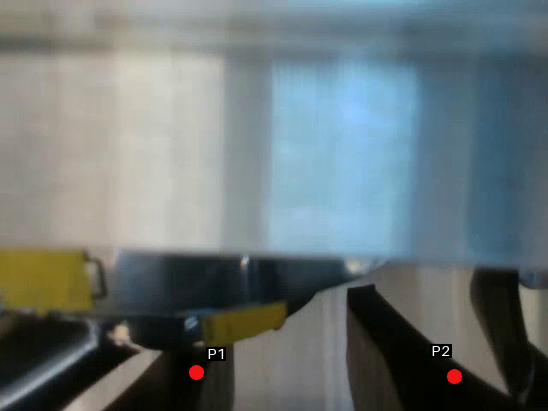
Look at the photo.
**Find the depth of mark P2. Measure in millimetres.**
73 millimeters

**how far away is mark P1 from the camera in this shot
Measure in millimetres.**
84 millimeters

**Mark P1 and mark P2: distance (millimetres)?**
39 millimeters

